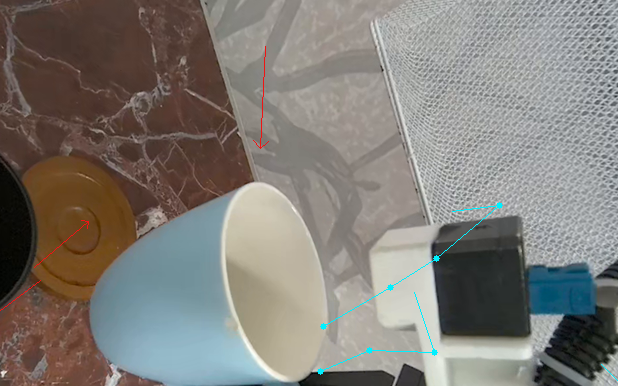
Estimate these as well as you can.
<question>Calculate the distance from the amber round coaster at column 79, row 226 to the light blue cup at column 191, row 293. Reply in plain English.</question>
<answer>About 8.5in, straight-line.</answer>
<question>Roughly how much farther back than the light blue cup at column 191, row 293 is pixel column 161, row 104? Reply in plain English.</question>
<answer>Roughly 11.7in.</answer>
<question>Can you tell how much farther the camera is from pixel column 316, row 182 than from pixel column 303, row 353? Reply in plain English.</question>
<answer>Looks like 16.1in.</answer>
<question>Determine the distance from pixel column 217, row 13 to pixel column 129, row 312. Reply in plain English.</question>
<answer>~21.4in</answer>
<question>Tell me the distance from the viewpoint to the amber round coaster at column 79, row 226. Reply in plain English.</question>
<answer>That's 13.1in.</answer>
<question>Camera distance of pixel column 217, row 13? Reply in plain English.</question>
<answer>25.7in.</answer>
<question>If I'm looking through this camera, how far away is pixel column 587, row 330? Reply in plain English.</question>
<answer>About 6.1in.</answer>
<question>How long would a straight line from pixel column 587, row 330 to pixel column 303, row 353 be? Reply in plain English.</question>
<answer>Best guess: 4.2in.</answer>
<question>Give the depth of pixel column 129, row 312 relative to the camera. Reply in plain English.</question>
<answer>Depth: 7.5in.</answer>
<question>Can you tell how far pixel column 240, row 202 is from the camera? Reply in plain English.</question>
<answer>It's roughly 8.0in from the lens.</answer>
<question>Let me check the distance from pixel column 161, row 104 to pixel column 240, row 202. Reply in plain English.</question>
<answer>It comes to 11.9in.</answer>
